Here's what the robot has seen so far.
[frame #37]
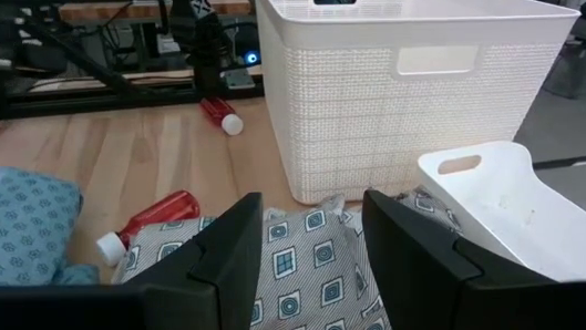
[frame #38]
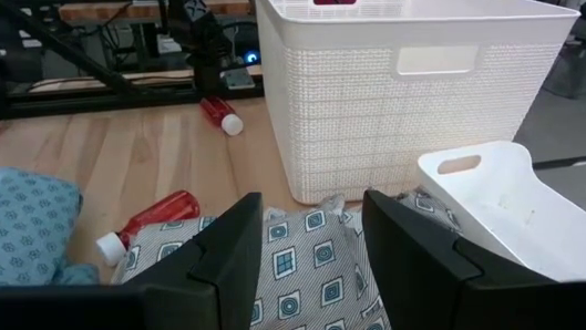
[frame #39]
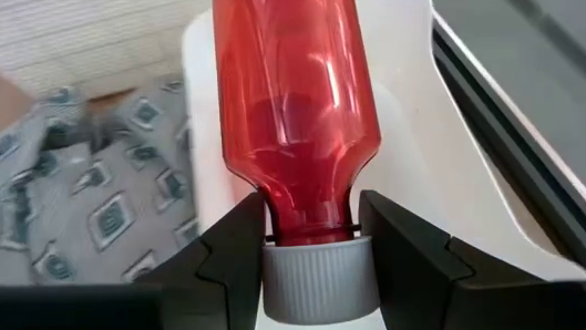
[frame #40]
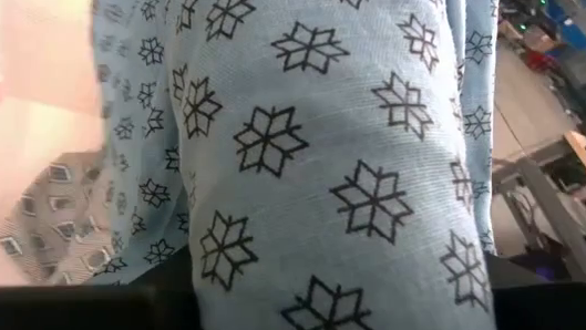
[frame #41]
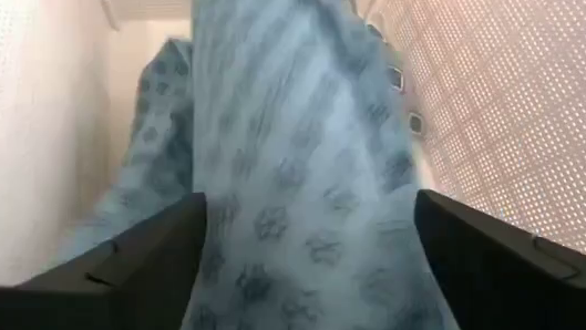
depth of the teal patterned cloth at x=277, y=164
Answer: 10.6 cm
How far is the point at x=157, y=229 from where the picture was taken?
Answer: 7.9 cm
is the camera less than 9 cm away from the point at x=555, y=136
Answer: no
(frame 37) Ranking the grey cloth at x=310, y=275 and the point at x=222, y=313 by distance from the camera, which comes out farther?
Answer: the grey cloth at x=310, y=275
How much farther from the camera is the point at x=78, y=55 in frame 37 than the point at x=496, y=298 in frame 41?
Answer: 51.3 cm
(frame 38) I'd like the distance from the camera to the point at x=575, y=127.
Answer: 246.5 cm
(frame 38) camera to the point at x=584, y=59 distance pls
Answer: 299.1 cm
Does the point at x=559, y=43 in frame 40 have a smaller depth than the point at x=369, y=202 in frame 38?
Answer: no
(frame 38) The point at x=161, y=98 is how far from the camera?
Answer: 65.5 cm
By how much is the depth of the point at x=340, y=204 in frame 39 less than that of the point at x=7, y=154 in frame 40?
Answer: 21.7 cm
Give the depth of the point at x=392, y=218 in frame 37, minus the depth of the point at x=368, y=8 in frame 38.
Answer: -56.7 cm
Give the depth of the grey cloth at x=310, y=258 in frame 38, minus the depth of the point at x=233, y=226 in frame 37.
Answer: 19.0 cm
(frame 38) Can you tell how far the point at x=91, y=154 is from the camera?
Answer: 52.1 cm
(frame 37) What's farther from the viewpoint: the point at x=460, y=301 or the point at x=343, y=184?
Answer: the point at x=343, y=184
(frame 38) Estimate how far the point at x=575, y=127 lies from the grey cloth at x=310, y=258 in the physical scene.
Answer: 293.0 cm
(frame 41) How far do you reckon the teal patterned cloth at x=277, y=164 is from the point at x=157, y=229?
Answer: 3.9 cm
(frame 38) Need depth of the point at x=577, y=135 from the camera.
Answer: 237.2 cm
